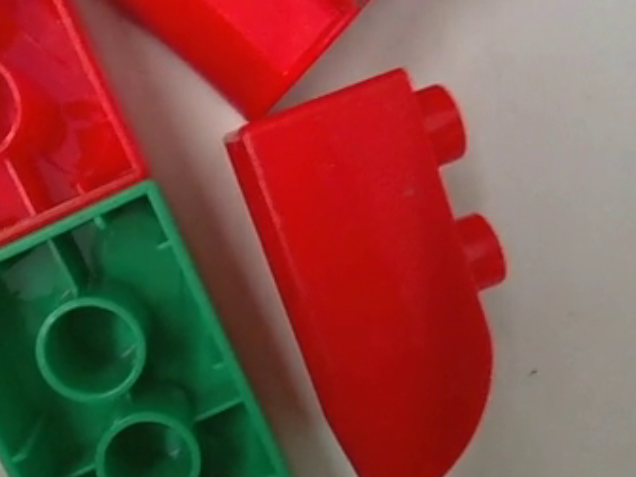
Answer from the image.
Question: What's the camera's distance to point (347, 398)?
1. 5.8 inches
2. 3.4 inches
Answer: 2

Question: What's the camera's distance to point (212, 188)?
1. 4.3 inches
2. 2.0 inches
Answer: 1

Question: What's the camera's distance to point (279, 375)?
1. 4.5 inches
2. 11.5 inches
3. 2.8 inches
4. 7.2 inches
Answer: 1

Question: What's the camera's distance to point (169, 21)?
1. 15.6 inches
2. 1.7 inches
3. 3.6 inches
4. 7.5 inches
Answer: 3

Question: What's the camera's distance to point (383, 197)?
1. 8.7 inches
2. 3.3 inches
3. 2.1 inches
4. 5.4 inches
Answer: 2

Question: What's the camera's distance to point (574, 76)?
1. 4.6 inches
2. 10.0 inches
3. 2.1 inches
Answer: 1

